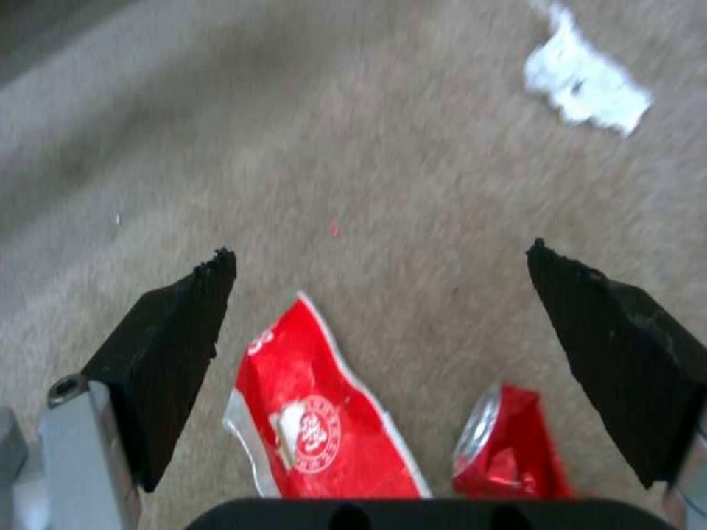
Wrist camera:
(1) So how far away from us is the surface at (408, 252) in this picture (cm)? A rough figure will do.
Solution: Somewhere near 31 cm.
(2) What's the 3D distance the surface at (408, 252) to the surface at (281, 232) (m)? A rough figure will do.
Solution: Approximately 0.12 m.
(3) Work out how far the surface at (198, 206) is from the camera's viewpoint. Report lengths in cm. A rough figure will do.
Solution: I'd estimate 38 cm.
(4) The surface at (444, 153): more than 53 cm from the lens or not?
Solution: no
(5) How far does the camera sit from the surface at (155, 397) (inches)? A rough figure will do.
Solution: 3 in, roughly.
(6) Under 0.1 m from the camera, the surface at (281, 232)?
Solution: no
